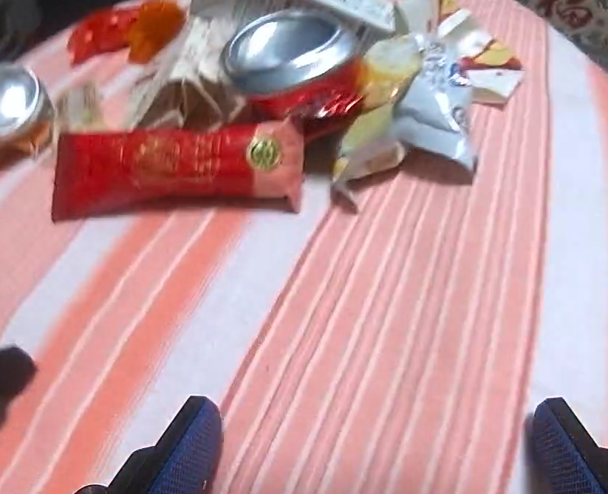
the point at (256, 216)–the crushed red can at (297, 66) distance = 6 centimetres
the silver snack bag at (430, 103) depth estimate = 16 centimetres
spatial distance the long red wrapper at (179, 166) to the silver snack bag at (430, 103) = 10 centimetres
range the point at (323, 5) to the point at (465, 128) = 11 centimetres
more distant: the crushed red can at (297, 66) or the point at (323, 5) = The point at (323, 5)
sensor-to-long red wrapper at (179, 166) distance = 17 centimetres
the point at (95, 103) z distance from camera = 23 centimetres
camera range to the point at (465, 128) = 16 centimetres
